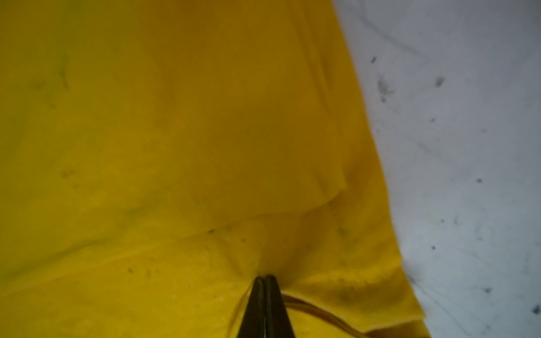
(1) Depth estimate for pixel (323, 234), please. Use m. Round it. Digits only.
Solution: 0.08
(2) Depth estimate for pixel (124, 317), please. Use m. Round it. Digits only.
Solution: 0.11
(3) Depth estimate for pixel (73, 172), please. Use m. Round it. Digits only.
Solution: 0.08
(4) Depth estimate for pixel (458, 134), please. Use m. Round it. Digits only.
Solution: 0.07
